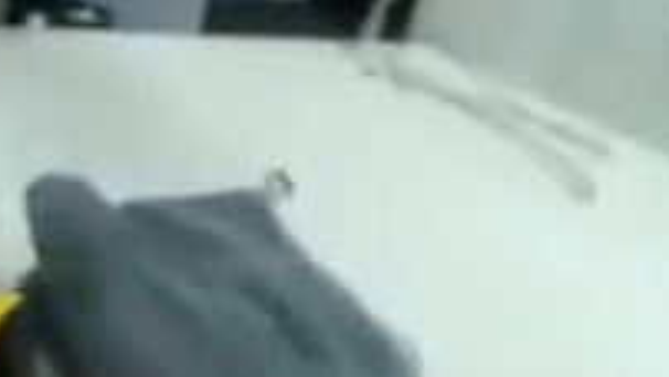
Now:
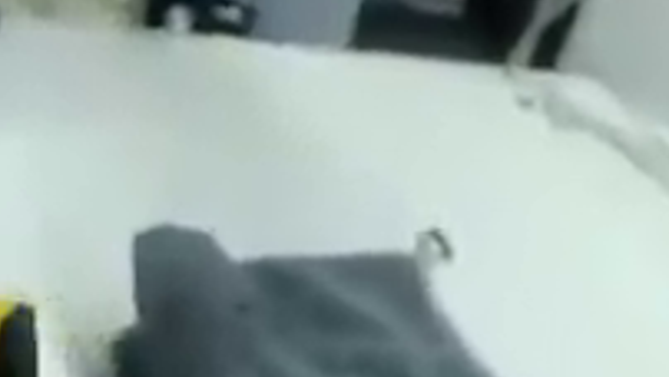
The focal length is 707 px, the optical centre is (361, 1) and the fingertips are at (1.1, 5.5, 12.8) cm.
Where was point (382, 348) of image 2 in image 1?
[243, 263]
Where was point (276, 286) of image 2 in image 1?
[150, 221]
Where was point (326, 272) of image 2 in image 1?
[190, 208]
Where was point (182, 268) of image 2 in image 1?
[69, 212]
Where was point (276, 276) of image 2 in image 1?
[149, 213]
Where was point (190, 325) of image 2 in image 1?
[80, 254]
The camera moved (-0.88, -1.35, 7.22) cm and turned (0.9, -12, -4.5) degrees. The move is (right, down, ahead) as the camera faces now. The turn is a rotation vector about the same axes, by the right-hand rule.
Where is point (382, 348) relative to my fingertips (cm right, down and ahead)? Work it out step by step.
Match in image 1: (243, 263)
Lens distortion: too large to triangulate
Depth by eye ~ 30.4 cm
Right of the camera ~ 1.0 cm
Down from the camera ~ 16.3 cm
From the fingertips = (right, down, depth) - fingertips = (1.0, 16.3, 30.4) - (1.1, 5.5, 12.8) = (-0.1, 10.8, 17.6) cm
If I closed now, would that point be between the fingertips? no
